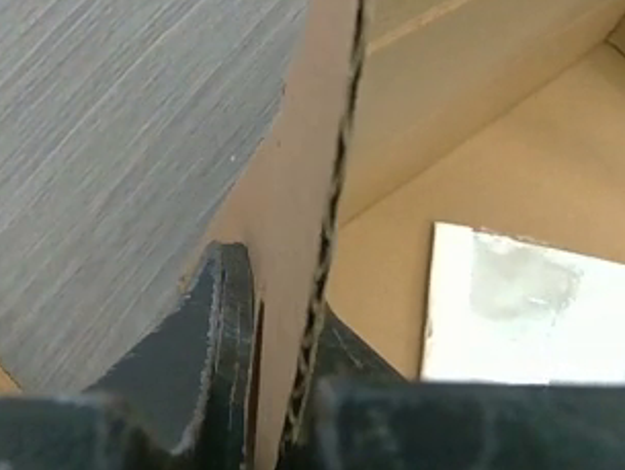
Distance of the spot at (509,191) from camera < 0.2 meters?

nope

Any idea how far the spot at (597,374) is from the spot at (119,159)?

about 22.0 centimeters

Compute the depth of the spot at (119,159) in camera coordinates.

about 35.1 centimeters

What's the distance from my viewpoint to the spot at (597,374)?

about 33.6 centimeters

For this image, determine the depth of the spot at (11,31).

about 37.0 centimeters

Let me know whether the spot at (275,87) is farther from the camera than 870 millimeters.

nope

